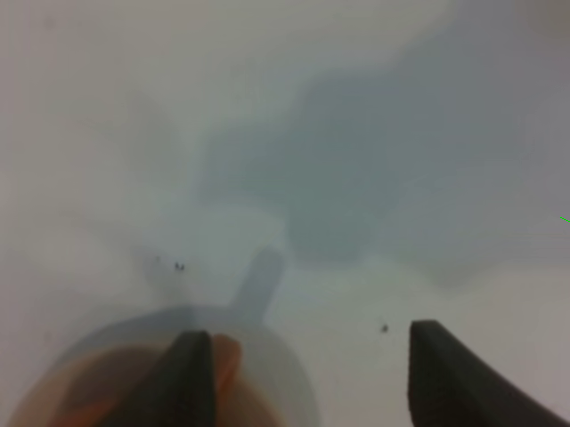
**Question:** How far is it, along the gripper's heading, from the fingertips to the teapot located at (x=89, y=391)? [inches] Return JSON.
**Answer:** {"value_in": 2.3}

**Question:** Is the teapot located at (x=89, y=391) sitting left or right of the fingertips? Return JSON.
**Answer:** {"value": "left"}

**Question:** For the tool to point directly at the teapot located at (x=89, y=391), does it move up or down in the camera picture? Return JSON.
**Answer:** {"value": "down"}

